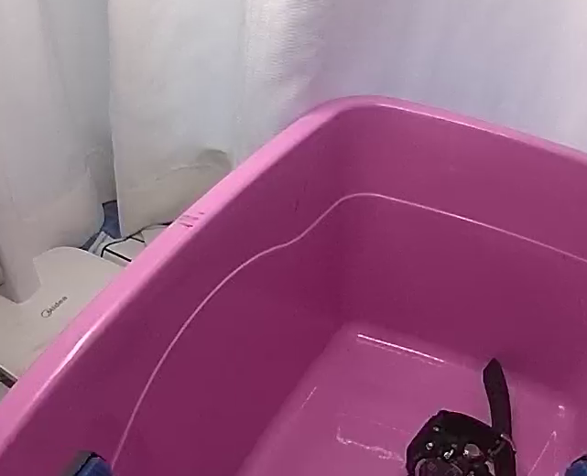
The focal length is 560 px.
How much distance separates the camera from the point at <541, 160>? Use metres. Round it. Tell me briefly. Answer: The point at <541, 160> sits about 0.31 m away.
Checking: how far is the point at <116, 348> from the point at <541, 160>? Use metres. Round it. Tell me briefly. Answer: Approximately 0.25 m.
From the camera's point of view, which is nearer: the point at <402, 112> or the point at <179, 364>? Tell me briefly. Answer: the point at <179, 364>
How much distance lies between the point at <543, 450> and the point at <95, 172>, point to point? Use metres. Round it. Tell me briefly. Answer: About 0.45 m, straight-line.
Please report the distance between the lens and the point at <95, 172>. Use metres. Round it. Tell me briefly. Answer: 0.51 m from the camera.
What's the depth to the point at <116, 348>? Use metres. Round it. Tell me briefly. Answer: The point at <116, 348> sits about 0.20 m away.
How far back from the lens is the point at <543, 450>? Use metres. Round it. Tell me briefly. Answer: That's 0.34 m.
